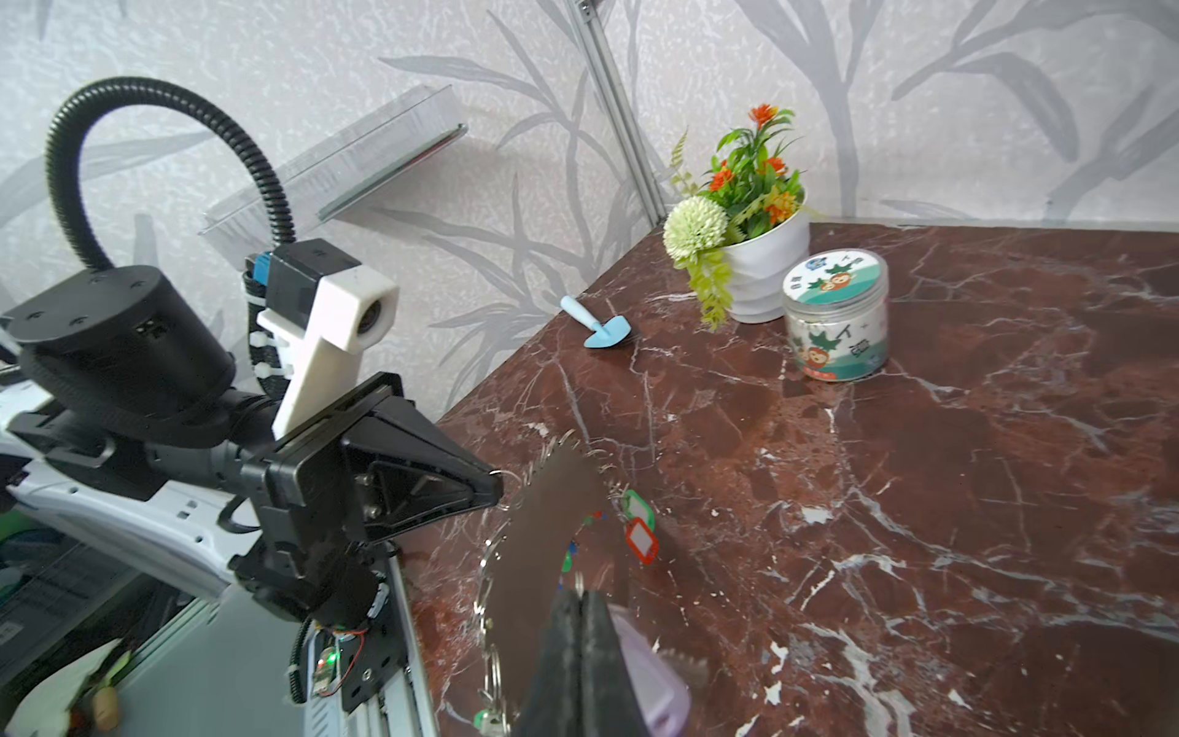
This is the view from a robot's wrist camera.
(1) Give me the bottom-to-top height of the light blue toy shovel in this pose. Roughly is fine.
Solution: 2 centimeters.
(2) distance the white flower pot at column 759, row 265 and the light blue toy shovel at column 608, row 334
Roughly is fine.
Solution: 25 centimeters.
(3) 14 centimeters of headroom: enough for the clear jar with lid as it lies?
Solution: Yes.
